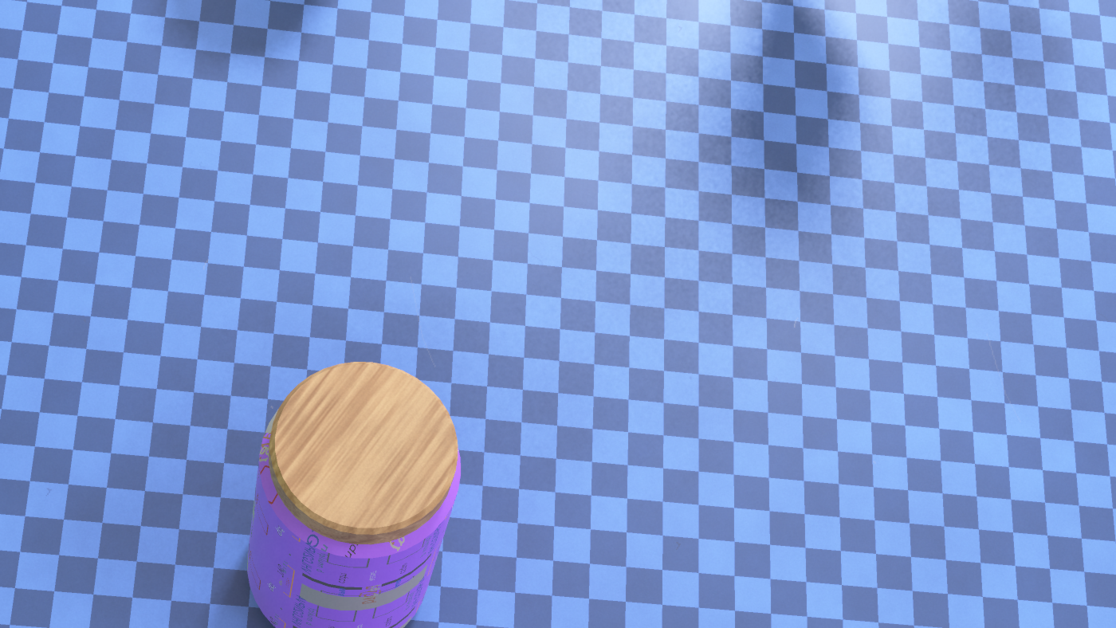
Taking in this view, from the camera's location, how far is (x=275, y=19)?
123.0 cm

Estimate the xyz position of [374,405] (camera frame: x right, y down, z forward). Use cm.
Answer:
(-7.6, 3.8, 98.1)

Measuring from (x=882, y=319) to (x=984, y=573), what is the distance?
5.57 inches

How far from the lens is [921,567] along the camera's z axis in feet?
3.76

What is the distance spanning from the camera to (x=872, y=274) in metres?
1.22

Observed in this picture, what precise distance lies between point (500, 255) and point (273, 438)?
0.25 metres

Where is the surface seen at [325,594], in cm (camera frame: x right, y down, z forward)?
(-9.9, 12.0, 101.1)

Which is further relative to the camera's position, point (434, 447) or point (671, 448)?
point (671, 448)

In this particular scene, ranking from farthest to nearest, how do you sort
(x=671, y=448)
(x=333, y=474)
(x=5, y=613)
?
1. (x=671, y=448)
2. (x=5, y=613)
3. (x=333, y=474)

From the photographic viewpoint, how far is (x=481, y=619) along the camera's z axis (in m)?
1.10

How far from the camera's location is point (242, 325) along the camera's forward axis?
45.18 inches

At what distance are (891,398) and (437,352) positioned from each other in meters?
0.23

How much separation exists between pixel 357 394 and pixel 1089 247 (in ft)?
1.49

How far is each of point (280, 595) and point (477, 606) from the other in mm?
106

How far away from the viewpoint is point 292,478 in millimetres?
960

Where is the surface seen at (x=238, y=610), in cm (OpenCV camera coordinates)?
(-14.6, 13.6, 108.2)

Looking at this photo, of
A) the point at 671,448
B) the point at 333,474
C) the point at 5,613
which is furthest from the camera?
the point at 671,448

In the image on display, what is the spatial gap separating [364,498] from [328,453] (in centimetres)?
2.4

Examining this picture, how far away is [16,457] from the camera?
1098 mm

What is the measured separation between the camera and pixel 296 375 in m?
1.14

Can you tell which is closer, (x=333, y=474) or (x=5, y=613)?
(x=333, y=474)

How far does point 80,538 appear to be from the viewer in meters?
1.09

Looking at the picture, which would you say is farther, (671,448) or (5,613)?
(671,448)
